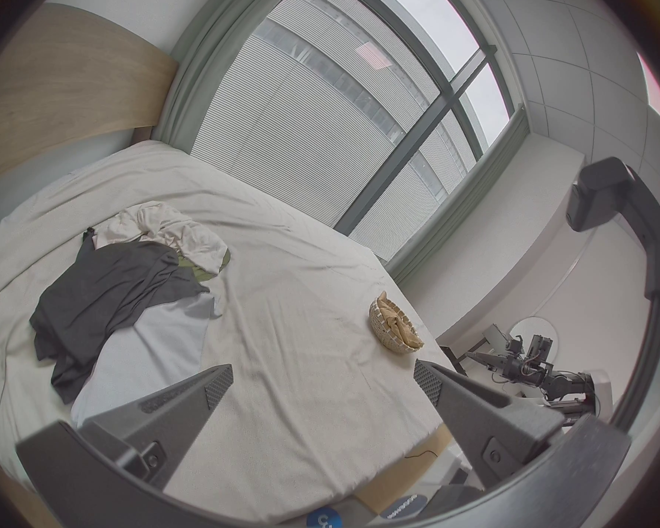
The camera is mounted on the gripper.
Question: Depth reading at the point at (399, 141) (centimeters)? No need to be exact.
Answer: 142

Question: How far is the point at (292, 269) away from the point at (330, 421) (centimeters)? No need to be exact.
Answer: 50

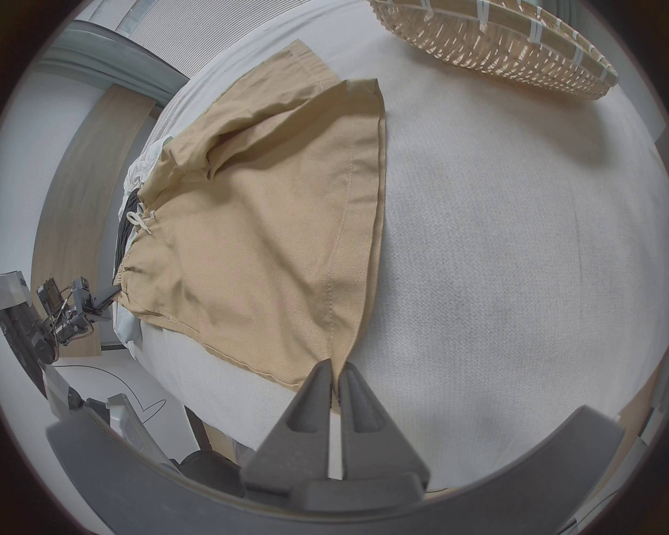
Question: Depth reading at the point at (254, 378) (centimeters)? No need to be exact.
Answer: 14

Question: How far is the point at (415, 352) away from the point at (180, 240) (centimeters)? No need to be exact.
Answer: 25

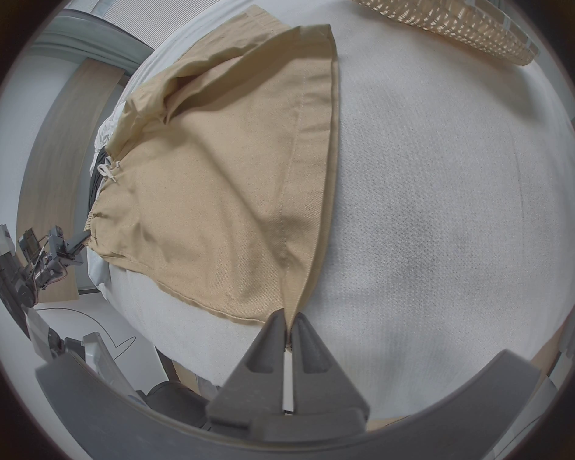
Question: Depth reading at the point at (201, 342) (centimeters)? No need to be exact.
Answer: 13

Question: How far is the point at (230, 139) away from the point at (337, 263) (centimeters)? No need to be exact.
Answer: 11

